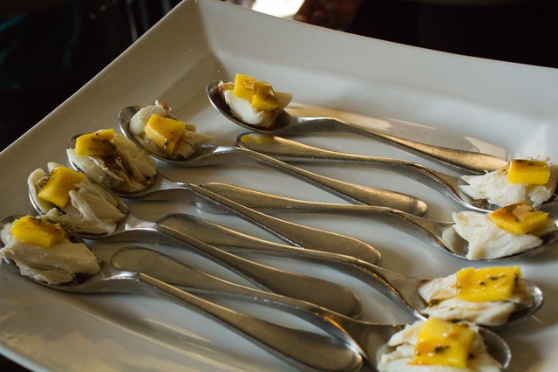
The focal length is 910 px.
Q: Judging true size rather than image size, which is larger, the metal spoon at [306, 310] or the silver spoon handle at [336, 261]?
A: the metal spoon
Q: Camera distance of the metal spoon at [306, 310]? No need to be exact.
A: 36 cm
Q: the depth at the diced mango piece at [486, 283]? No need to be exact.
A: 35 cm
